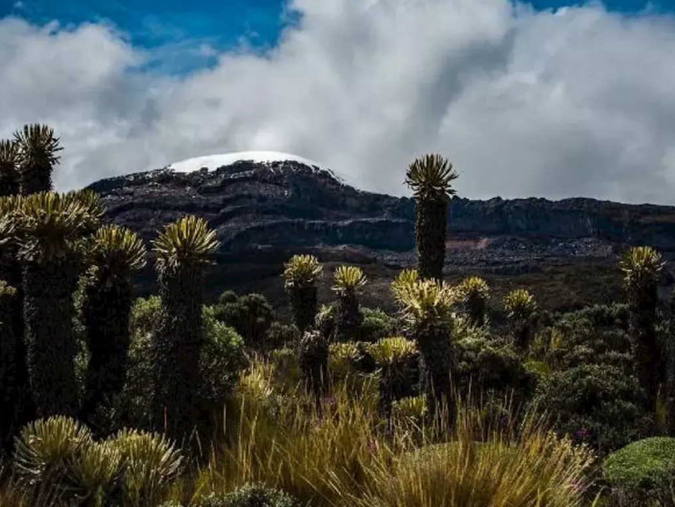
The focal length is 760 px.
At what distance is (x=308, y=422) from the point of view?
8.55m

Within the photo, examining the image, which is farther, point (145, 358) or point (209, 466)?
point (145, 358)

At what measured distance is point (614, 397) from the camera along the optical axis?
43.4 ft

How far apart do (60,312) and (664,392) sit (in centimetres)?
1314

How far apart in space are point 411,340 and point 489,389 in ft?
6.08

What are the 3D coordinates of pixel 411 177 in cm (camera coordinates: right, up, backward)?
(164, 169, -1683)

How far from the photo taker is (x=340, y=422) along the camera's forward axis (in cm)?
688

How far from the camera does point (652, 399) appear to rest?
16.0 m

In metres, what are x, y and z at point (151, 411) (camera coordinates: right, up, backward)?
(-2.42, -2.06, -10.01)

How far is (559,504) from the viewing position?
5.30m

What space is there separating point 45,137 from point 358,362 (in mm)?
7612

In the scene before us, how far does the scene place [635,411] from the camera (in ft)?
42.2

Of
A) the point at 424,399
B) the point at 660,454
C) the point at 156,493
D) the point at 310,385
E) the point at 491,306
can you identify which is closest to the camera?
the point at 156,493

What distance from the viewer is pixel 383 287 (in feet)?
210

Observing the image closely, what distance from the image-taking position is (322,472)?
21.1ft

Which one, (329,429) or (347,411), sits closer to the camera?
(329,429)

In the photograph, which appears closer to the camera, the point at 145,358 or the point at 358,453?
the point at 358,453

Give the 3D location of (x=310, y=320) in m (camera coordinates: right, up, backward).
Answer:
(-0.67, -1.68, -19.19)

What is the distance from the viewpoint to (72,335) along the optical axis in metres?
9.66

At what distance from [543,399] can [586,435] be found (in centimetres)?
157

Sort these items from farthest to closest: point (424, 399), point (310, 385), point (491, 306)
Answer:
point (491, 306) → point (310, 385) → point (424, 399)

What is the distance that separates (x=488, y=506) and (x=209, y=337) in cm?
780

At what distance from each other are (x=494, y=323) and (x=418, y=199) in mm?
30376
